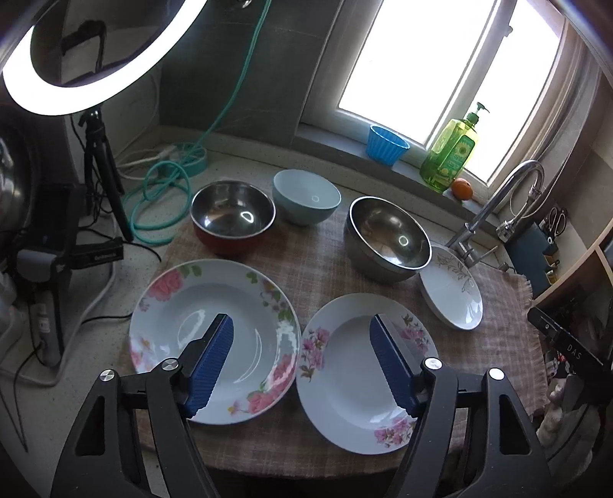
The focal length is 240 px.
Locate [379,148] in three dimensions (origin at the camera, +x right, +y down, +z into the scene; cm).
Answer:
(18.4, -25.4, 49.9)

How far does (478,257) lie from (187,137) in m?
0.746

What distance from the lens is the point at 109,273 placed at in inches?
10.35

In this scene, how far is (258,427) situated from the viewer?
0.194 meters

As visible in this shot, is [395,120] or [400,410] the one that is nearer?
[400,410]

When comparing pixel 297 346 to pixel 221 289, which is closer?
pixel 297 346

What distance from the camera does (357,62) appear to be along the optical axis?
1.443 feet

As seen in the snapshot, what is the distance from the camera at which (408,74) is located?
1.433 feet

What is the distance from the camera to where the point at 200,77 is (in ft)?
1.225

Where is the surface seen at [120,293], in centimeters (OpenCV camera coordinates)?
(-25.2, 5.4, 25.4)

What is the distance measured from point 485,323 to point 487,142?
62.0cm

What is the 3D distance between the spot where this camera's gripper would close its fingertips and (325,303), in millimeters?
174

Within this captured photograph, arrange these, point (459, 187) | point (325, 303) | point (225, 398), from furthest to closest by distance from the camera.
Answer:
point (459, 187) → point (325, 303) → point (225, 398)

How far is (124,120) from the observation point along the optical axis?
0.322 metres

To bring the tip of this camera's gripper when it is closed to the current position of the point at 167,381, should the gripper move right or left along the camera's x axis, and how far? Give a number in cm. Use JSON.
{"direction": "left", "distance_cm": 4.5}

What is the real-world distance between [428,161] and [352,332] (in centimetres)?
51.7

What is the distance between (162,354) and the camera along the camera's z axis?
19.7 centimetres

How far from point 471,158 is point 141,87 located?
0.987m

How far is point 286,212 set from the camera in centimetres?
33.8

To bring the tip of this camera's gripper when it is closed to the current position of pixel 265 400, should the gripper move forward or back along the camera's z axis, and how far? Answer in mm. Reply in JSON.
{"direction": "forward", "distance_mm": 59}

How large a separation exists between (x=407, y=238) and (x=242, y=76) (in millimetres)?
432

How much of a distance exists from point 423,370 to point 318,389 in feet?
0.579

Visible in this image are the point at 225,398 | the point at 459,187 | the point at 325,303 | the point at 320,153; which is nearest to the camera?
the point at 225,398

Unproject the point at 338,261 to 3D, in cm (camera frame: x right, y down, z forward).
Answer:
(5.4, 1.0, 34.8)

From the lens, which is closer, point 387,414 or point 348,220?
point 387,414

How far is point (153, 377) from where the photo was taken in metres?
0.061

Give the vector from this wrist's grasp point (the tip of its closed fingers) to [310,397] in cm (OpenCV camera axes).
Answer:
(0.8, 10.7, 7.3)
